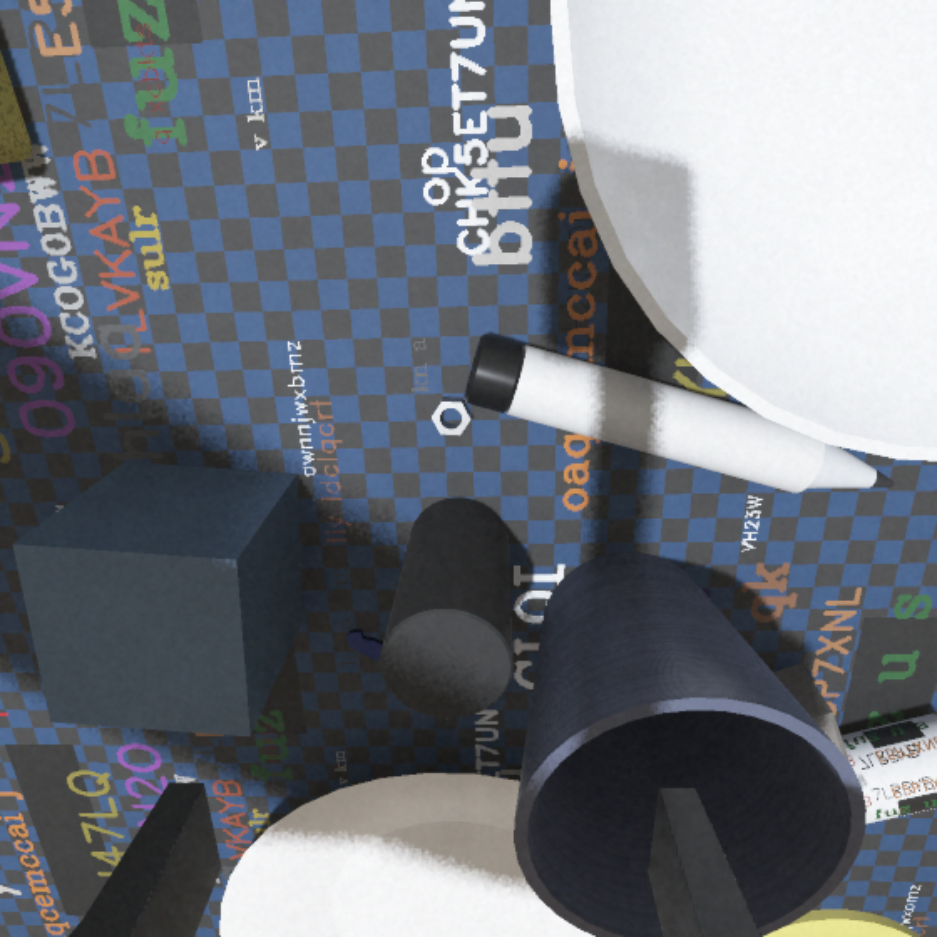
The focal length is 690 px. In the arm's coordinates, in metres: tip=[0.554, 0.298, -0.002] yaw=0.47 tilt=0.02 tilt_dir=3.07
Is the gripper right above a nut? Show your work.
Nut: pixel (445, 425)
Spot straight below the gripper: (446, 682)
Gap right in the image ≈ -0.003 m
Gap up in the image ≈ 0.042 m
Image right, in the arm's axes = (cos(yaw), sin(yaw)) = (cos(0.47), sin(0.47)) = (0.892, 0.453)
Image up, in the arm's axes = (-sin(yaw), cos(yaw)) = (-0.453, 0.892)
Move = gap right * image right + gap up * image up = -0.003 * (0.892, 0.453) + 0.042 * (-0.453, 0.892) = (-0.022, 0.036) m
Target = tip + move = (0.554, 0.298) + (-0.022, 0.036) = (0.532, 0.334) m
Length of the move = sqrt((-0.022)^2 + 0.036^2) = 0.042 m
Lined up (within 0.02 m)? 0.042 >= 0.02, so no
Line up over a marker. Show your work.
Marker: pixel (656, 419)
Spot straight below the gripper: (446, 682)
Gap right in the image ≈ 0.052 m
Gap up in the image ≈ 0.050 m
Image right, in the arm's axes = (cos(yaw), sin(yaw)) = (cos(0.47), sin(0.47)) = (0.892, 0.453)
Image up, in the arm's axes = (-sin(yaw), cos(yaw)) = (-0.453, 0.892)
Move = gap right * image right + gap up * image up = 0.052 * (0.892, 0.453) + 0.050 * (-0.453, 0.892) = (0.024, 0.068) m
Target = tip + move = (0.554, 0.298) + (0.024, 0.068) = (0.578, 0.366) m
Length of the move = sqrt(0.024^2 + 0.068^2) = 0.072 m
Lined up before moving (within 0.02 m)? 0.072 >= 0.02, so no
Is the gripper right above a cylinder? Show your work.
Cylinder: pixel (452, 613)
Spot straight below the gripper: (446, 682)
Gap right in the image ≈ 0.001 m
Gap up in the image ≈ 0.018 m
Image right, in the arm's axes = (cos(yaw), sin(yaw)) = (cos(0.47), sin(0.47)) = (0.892, 0.453)
Image up, in the arm's axes = (-sin(yaw), cos(yaw)) = (-0.453, 0.892)
Move = gap right * image right + gap up * image up = 0.001 * (0.892, 0.453) + 0.018 * (-0.453, 0.892) = (-0.007, 0.017) m
Target = tip + move = (0.554, 0.298) + (-0.007, 0.017) = (0.547, 0.315) m
Length of the move = sqrt((-0.007)^2 + 0.017^2) = 0.018 m
Lined up (within 0.02 m)? 0.018 < 0.02, so yes
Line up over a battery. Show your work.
Battery: pixel (896, 767)
Spot straight below the gripper: (446, 682)
Gap right in the image ≈ 0.135 m
Gap up in the image ≈ -0.062 m
Image right, in the arm's axes = (cos(yaw), sin(yaw)) = (cos(0.47), sin(0.47)) = (0.892, 0.453)
Image up, in the arm's axes = (-sin(yaw), cos(yaw)) = (-0.453, 0.892)
Move = gap right * image right + gap up * image up = 0.135 * (0.892, 0.453) + (-0.062) * (-0.453, 0.892) = (0.149, 0.006) m
Target = tip + move = (0.554, 0.298) + (0.149, 0.006) = (0.703, 0.304) m
Length of the move = sqrt(0.149^2 + 0.006^2) = 0.149 m
Lined up before moving (within 0.02 m)? 0.149 >= 0.02, so no
